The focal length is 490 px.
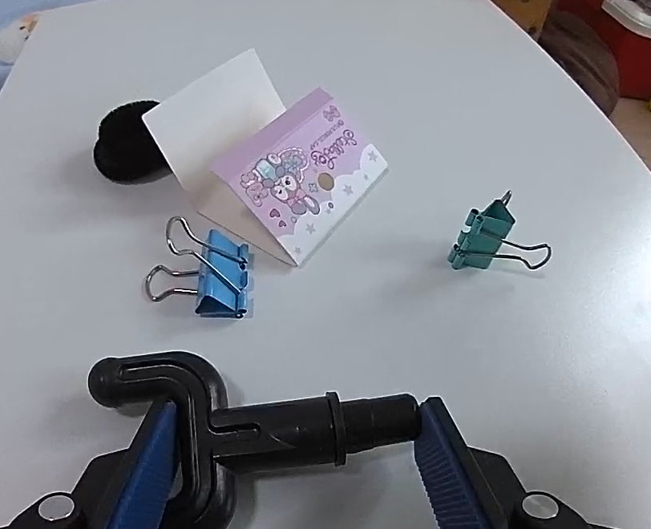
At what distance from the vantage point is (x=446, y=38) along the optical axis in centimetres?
28.3

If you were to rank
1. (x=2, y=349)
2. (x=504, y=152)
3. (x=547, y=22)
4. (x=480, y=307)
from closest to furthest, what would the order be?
(x=2, y=349) → (x=480, y=307) → (x=504, y=152) → (x=547, y=22)

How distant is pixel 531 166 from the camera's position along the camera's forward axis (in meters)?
0.211

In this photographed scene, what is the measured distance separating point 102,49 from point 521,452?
0.920 feet

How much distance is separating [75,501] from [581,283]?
0.178 metres

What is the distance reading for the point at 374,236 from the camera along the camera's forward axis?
17.3 centimetres

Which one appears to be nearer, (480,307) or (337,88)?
(480,307)

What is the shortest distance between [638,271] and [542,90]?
132 mm

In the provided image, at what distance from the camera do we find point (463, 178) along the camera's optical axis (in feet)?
0.653

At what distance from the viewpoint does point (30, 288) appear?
145 millimetres

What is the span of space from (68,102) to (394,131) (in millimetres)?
156

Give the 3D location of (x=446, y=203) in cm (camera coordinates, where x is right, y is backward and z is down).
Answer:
(4.8, -18.8, -2.4)

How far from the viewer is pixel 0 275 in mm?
146

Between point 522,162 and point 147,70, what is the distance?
0.189 m

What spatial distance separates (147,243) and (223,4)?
203mm

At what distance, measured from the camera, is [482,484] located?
0.266 feet

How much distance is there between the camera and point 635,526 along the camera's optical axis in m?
0.116

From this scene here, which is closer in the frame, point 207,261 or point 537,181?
point 207,261

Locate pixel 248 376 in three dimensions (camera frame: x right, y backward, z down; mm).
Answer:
(-22, -136, 32)

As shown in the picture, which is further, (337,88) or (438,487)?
(337,88)

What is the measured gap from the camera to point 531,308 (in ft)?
0.532

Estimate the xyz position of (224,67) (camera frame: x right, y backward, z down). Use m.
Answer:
(-0.038, -0.178, -0.076)

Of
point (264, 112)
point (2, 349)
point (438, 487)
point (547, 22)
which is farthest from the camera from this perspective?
point (547, 22)
